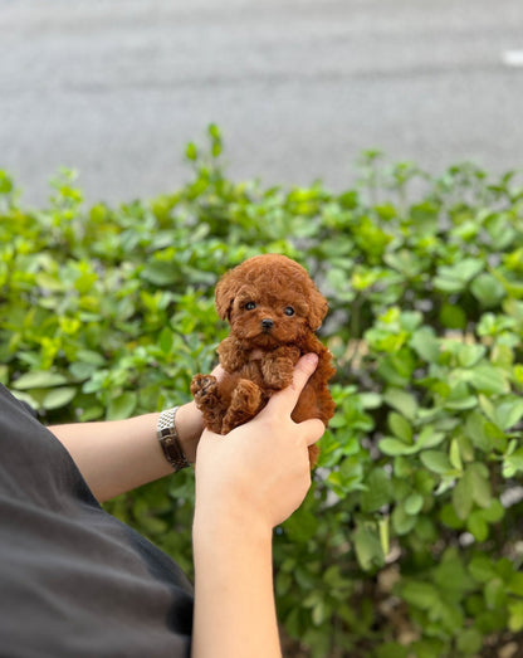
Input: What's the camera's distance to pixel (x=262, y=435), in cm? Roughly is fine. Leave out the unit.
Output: 80
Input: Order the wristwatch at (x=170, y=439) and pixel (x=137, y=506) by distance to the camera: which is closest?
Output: wristwatch at (x=170, y=439)
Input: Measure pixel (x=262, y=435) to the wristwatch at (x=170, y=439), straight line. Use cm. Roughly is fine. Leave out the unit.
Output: 15
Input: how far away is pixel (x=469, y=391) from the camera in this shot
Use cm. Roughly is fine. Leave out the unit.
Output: 106
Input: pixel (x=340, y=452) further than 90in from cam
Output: no
